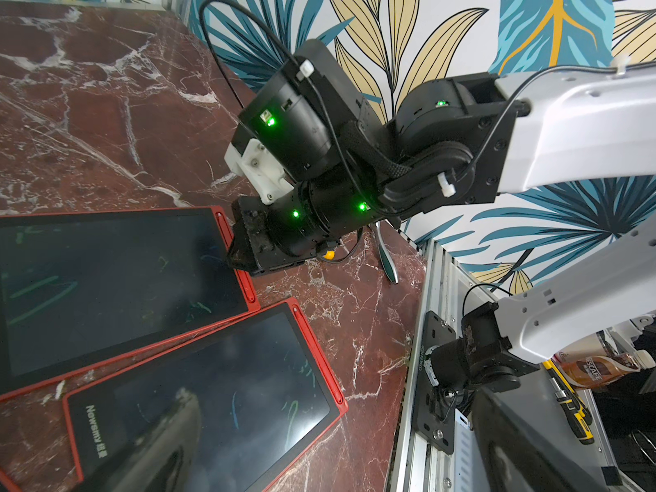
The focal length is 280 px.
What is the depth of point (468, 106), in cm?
16.7
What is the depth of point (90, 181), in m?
0.295
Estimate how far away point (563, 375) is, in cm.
65.9
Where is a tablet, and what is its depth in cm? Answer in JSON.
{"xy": [67, 291], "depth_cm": 23.7}
